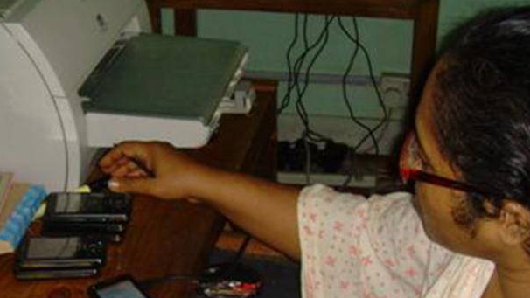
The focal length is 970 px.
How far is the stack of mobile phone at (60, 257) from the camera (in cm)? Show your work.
Opposite edges: (15, 258), (106, 257)
Physical size across the line of sight ≈ 12.2 cm
Size in the image = √((106 − 15)² + (258 − 257)²) = 91 px
Distance from the camera = focal length × physical size ÷ size in the image = 970 × 12.2 ÷ 91 = 130.0 cm
